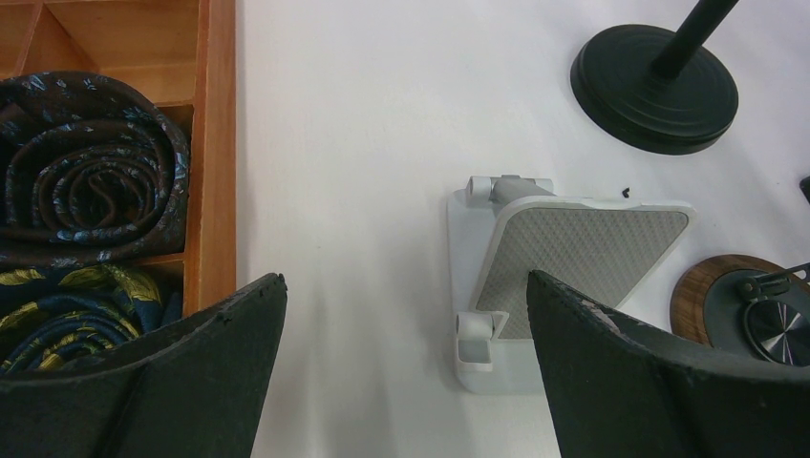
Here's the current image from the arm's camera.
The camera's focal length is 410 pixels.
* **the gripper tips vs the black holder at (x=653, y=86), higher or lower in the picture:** lower
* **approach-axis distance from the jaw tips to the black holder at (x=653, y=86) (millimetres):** 168
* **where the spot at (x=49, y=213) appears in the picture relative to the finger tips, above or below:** above
